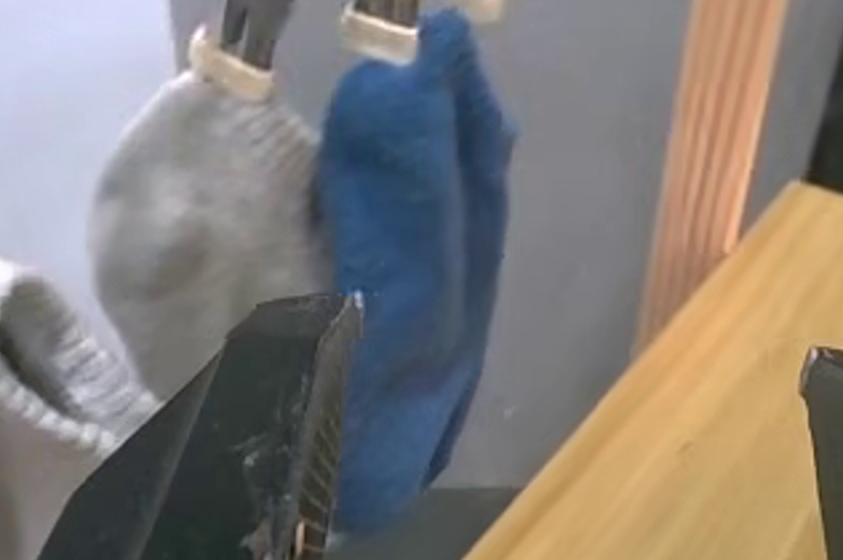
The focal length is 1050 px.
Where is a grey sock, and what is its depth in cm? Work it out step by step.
Location: (206, 230)
Edges: (97, 272), (310, 130)
Size in the image = √((310 - 97)² + (272 - 130)²) = 256 px
Actual size ≈ 6.9 cm
Depth = focal length · actual size / size in the image = 1050 · 6.9 / 256 = 28.3 cm
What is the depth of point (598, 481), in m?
0.457
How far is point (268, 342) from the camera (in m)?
0.082
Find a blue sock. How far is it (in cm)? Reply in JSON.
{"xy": [390, 129], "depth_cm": 27.6}
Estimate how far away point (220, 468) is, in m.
0.069
